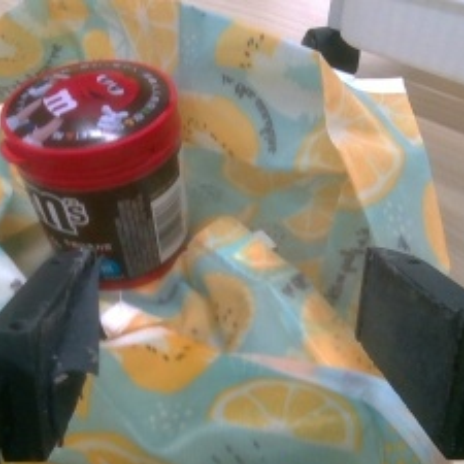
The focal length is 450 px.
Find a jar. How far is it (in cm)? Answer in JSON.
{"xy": [95, 155], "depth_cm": 14.2}
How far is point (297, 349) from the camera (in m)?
0.13
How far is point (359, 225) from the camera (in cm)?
13.3
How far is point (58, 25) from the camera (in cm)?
22.9
